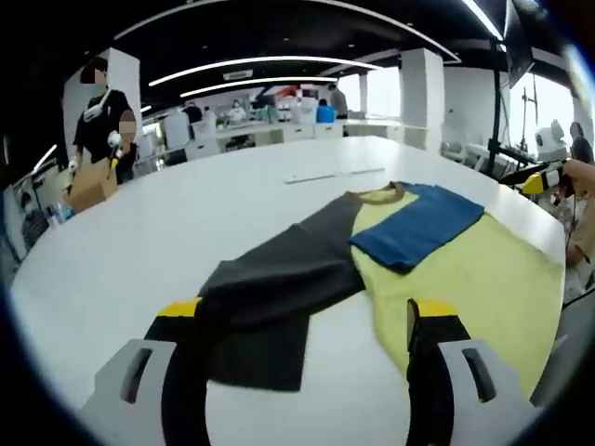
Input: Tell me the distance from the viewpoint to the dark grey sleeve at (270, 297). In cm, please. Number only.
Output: 17.2
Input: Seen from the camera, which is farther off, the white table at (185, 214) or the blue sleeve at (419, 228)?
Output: white table
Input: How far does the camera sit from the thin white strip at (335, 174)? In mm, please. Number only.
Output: 490
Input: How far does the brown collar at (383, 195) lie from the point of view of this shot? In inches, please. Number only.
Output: 14.1
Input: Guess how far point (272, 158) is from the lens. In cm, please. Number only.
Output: 68.6
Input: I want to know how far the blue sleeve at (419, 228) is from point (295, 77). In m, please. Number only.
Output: 7.135
